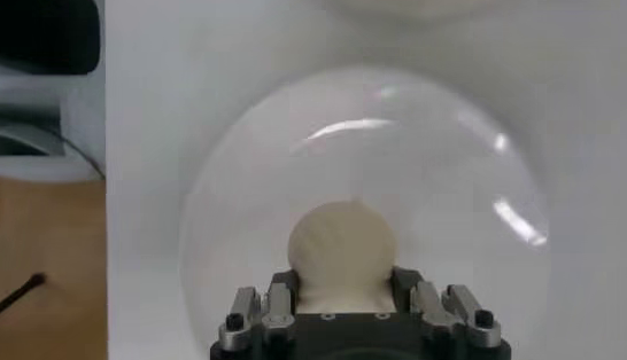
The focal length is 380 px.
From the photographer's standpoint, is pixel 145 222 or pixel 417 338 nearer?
pixel 417 338

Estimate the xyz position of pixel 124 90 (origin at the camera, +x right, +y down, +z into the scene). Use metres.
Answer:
(-0.159, -0.076, 0.326)

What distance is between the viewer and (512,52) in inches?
13.60

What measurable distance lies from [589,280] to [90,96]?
90.5cm

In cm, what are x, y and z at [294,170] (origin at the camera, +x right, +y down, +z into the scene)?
(-1.6, -0.8, 32.3)

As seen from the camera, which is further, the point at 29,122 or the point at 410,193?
the point at 29,122

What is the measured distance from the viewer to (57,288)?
1023mm

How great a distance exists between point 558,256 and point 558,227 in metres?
0.027

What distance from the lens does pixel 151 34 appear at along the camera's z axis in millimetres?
329

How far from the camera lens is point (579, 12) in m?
0.349

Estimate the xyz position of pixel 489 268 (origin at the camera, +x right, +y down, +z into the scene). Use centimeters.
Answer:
(15.8, 8.0, 32.9)

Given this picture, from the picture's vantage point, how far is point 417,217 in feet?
1.087

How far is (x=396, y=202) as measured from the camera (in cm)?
33.1

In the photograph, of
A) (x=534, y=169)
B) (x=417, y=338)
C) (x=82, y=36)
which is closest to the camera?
(x=417, y=338)

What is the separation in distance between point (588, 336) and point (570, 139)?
19.0cm

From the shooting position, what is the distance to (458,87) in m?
0.342

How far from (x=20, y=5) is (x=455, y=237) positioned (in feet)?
2.790

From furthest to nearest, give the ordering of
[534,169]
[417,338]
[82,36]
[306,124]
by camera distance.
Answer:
1. [82,36]
2. [534,169]
3. [306,124]
4. [417,338]

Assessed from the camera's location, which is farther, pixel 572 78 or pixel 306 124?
pixel 572 78

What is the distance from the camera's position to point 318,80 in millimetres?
308

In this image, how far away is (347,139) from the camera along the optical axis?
1.063 ft

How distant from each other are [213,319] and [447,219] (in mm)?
218

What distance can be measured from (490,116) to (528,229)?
105 mm
